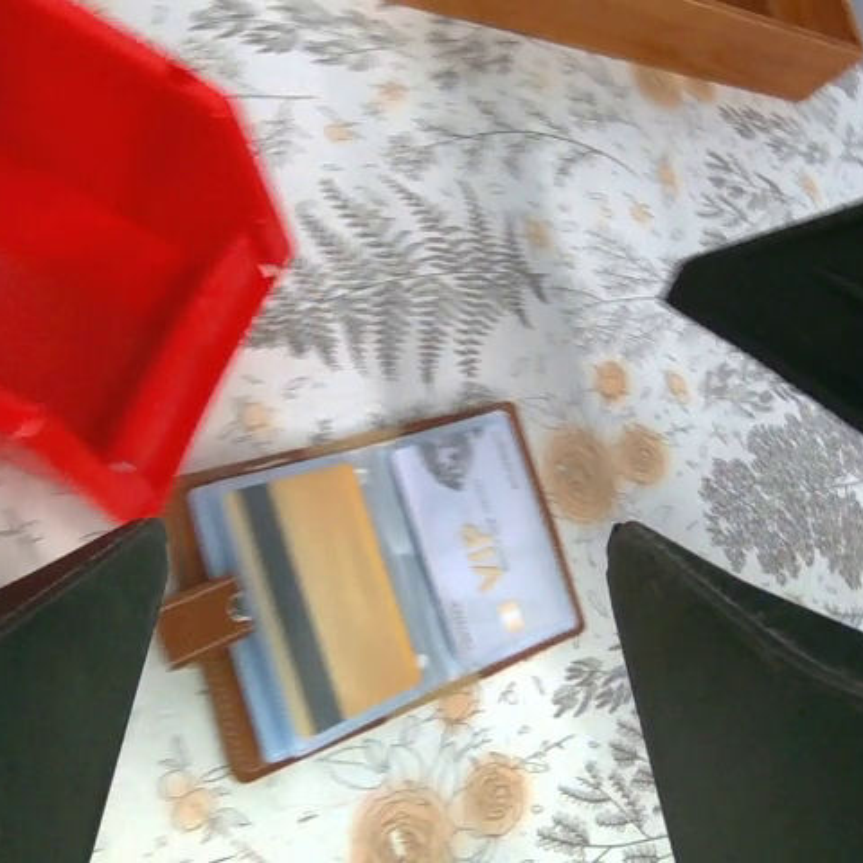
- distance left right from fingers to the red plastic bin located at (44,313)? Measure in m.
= left: 0.12
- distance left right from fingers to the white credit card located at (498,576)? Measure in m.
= right: 0.04
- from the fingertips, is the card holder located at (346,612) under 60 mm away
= no
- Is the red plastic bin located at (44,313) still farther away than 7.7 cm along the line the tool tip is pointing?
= yes
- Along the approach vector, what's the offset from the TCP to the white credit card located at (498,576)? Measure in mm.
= 74
